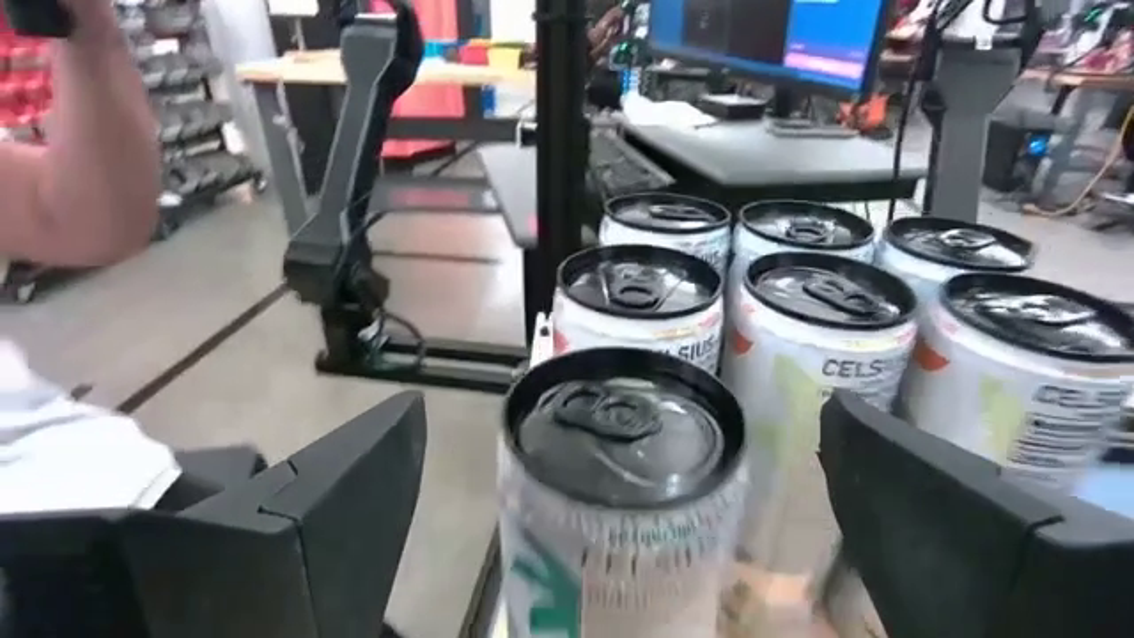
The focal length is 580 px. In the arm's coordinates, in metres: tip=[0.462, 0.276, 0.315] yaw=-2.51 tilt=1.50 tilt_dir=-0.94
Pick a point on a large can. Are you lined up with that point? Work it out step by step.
Large can: pixel (621, 479)
Spot straight below the gripper: (628, 467)
Error right in the image: about -0.002 m
Error up in the image: about -0.002 m
Image right, in the arm's axes = (cos(yaw), sin(yaw)) = (cos(-2.51), sin(-2.51)) = (-0.807, -0.590)
Image up, in the arm's axes = (-sin(yaw), cos(yaw)) = (0.590, -0.807)
Move = error right * image right + error up * image up = -0.002 * (-0.807, -0.590) + (-0.002) * (0.590, -0.807) = (0.000, 0.003) m
Goal = tip + move = (0.462, 0.276) + (0.000, 0.003) = (0.462, 0.279) m
Length of the move = sqrt(0.000^2 + 0.003^2) = 0.003 m
Lined up (within 0.02 m)? 0.003 < 0.02, so yes
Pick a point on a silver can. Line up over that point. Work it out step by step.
Silver can: pixel (821, 311)
Spot straight below the gripper: (628, 467)
Error right in the image: about 0.063 m
Error up in the image: about 0.066 m
Image right, in the arm's axes = (cos(yaw), sin(yaw)) = (cos(-2.51), sin(-2.51)) = (-0.807, -0.590)
Image up, in the arm's axes = (-sin(yaw), cos(yaw)) = (0.590, -0.807)
Move = error right * image right + error up * image up = 0.063 * (-0.807, -0.590) + 0.066 * (0.590, -0.807) = (-0.012, -0.090) m
Goal = tip + move = (0.462, 0.276) + (-0.012, -0.090) = (0.450, 0.186) m
Length of the move = sqrt((-0.012)^2 + (-0.090)^2) = 0.091 m
Lined up before the move (within 0.02 m)? 0.091 >= 0.02, so no
